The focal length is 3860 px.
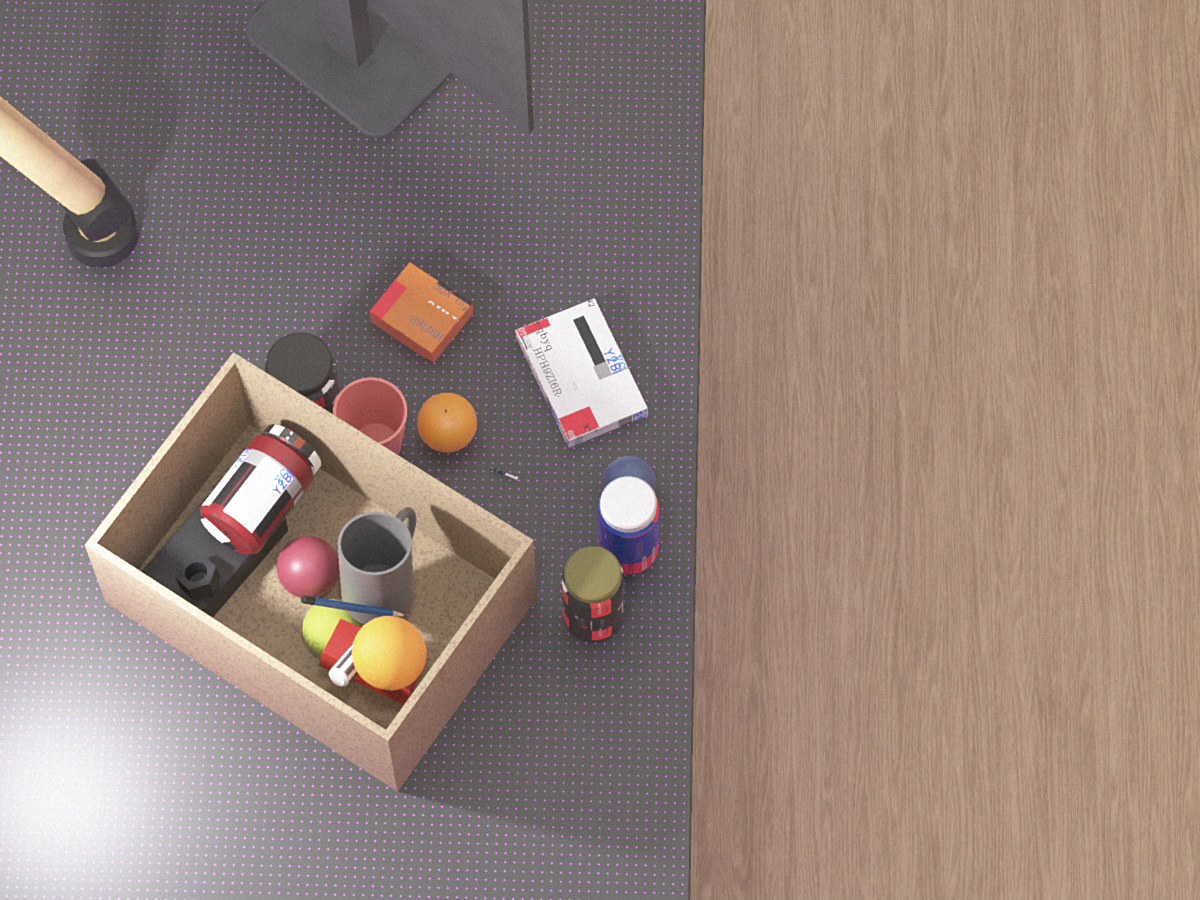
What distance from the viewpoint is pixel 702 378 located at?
4957 millimetres

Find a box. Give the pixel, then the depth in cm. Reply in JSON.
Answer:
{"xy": [581, 372], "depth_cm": 419.6}

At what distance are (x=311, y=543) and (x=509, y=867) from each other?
401 mm

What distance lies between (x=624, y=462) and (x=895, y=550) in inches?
32.65

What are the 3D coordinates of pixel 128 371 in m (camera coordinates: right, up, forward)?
(-0.516, 0.086, 4.222)

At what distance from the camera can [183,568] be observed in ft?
13.312

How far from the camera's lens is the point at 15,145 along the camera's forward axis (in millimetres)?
3944

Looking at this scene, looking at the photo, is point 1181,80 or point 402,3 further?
point 1181,80

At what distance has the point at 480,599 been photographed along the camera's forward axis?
411.5cm

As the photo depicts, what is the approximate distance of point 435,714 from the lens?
400.0 cm

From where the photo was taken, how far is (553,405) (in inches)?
164.61

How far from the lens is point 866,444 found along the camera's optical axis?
193.71 inches

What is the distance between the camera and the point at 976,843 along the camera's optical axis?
15.480 feet

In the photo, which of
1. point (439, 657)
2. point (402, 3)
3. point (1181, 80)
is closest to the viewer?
point (439, 657)

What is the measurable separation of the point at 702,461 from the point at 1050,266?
0.530 m

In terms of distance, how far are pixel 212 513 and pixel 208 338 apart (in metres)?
0.280

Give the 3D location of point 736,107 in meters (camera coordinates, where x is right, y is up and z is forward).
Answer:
(0.181, 0.453, 5.105)

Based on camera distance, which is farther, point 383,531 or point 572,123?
point 572,123
